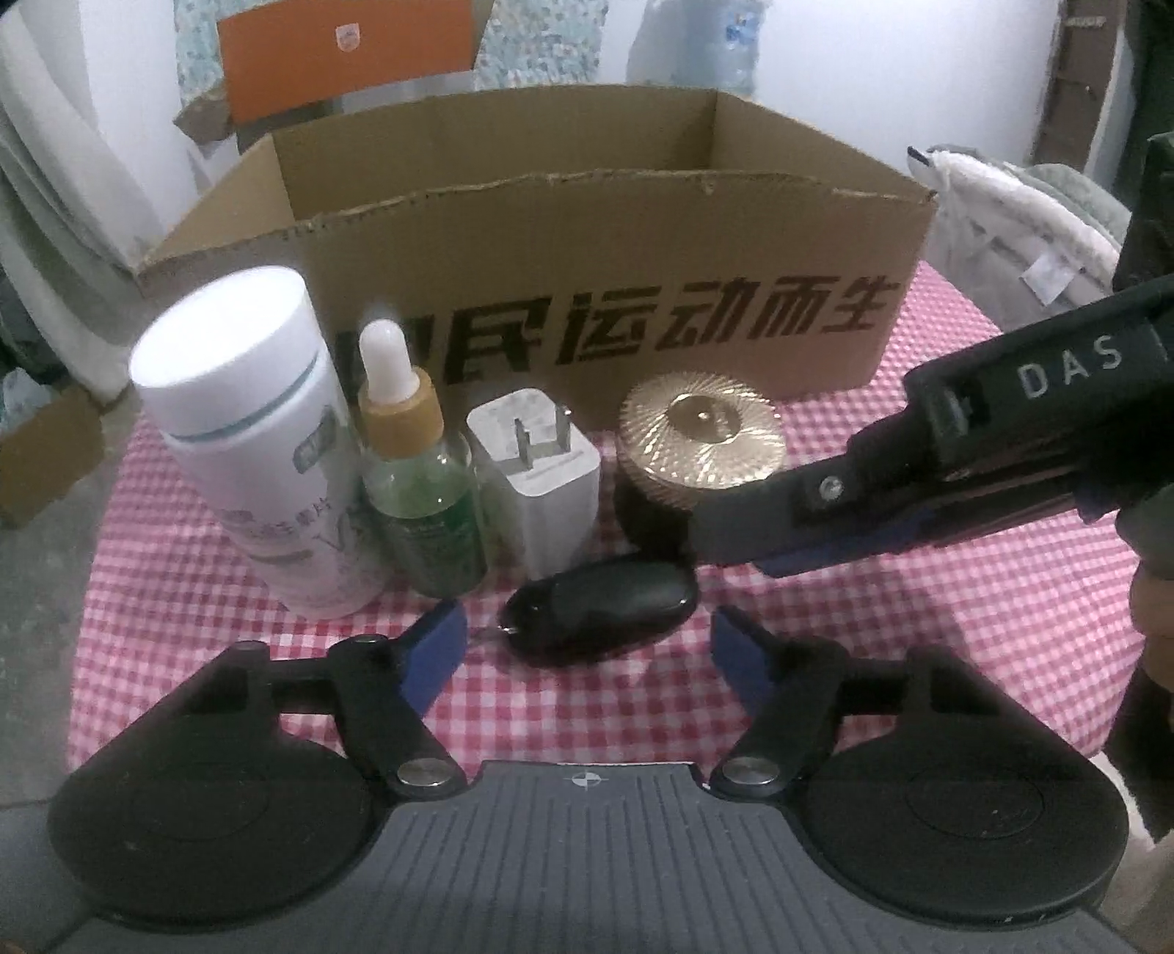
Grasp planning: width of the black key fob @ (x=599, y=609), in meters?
0.030 meters
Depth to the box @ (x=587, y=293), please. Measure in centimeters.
17.5 centimeters
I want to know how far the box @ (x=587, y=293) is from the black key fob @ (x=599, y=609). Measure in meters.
0.102 meters
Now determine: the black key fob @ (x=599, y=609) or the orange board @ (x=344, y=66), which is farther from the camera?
the orange board
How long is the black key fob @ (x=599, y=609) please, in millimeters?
63 millimeters
